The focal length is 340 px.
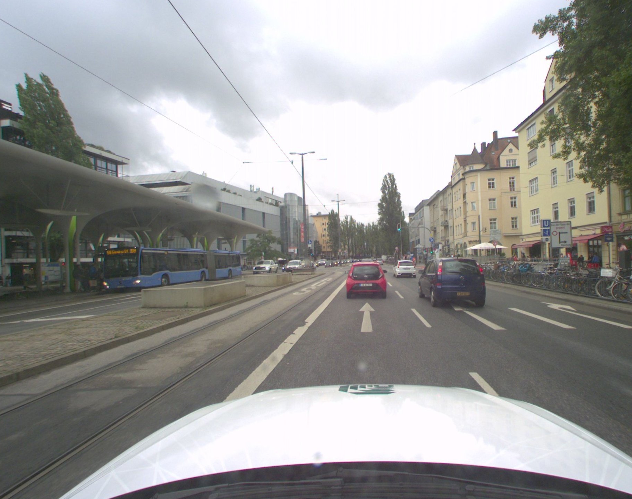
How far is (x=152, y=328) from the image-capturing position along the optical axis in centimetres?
810

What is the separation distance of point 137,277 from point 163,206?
6859 millimetres

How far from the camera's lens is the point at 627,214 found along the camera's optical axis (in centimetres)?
2322

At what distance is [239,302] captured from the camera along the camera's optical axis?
1305cm

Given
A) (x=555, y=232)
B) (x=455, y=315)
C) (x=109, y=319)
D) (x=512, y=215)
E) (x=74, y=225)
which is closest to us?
(x=455, y=315)

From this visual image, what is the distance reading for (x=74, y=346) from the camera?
6454 millimetres

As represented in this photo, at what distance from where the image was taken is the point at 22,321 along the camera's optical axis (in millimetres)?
11614

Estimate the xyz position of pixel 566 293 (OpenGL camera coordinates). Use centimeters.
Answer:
(999, -173, -1213)

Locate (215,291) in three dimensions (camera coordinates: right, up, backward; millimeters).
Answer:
(-3342, -1449, -12151)

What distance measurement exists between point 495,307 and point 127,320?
10.2 meters

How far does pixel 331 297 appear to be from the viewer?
44.6ft

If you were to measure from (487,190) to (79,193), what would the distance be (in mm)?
59763

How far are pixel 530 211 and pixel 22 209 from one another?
49.9 m

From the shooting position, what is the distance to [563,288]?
1208 cm

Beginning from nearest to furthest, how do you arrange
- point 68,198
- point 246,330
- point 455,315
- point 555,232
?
point 246,330 → point 455,315 → point 555,232 → point 68,198

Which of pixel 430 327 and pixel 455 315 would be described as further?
pixel 455 315

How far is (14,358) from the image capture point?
5894 millimetres

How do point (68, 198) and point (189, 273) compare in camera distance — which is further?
point (189, 273)

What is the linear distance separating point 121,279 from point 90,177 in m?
6.88

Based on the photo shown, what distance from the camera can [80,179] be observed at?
64.1ft

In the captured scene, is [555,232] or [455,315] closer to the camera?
[455,315]

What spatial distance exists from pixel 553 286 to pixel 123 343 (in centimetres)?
1463

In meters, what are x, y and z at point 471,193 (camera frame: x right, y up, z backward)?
(29.97, 10.63, -61.26)
